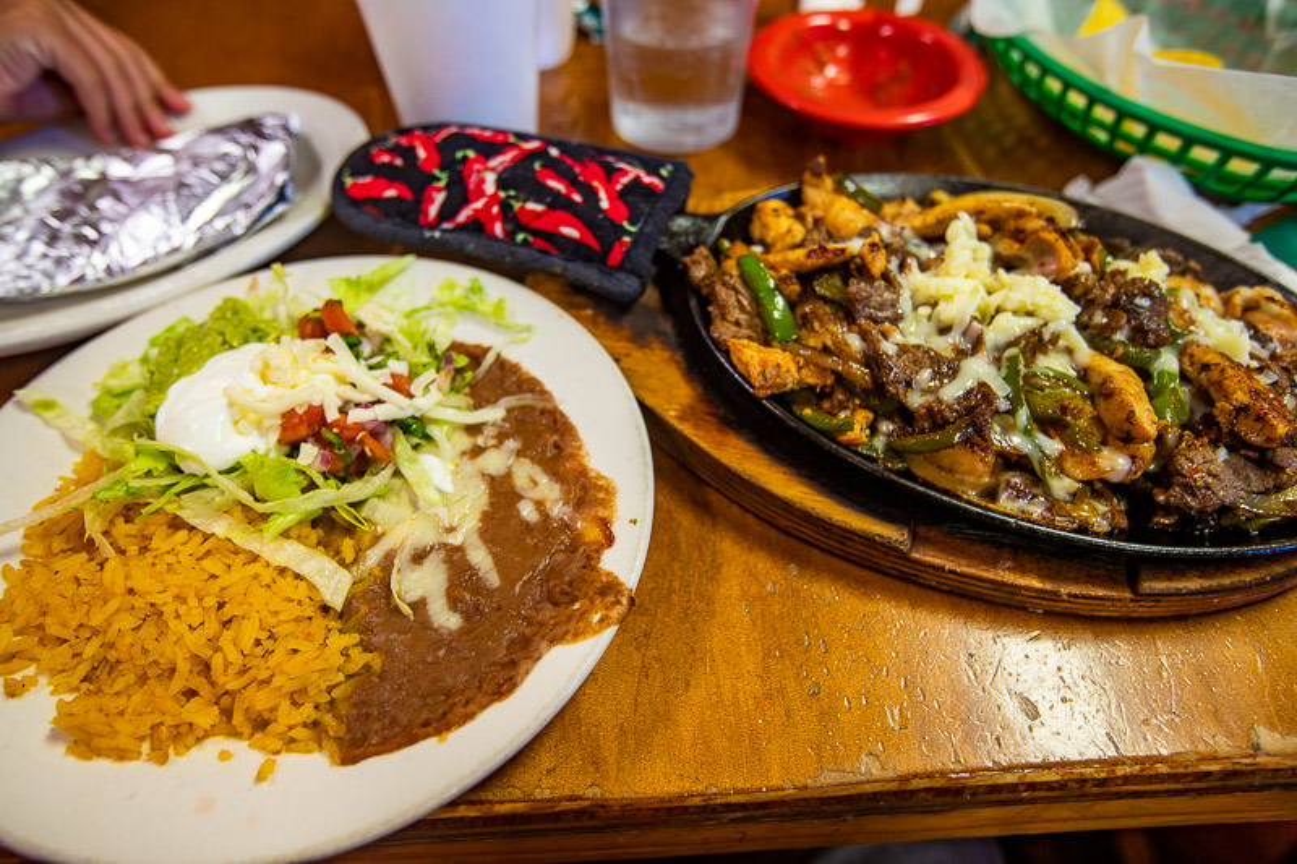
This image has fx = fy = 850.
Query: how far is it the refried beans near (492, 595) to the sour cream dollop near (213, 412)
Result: 4.4 inches.
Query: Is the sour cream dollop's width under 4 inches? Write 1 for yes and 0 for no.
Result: 1
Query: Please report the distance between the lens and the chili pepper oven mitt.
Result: 13.8 inches.
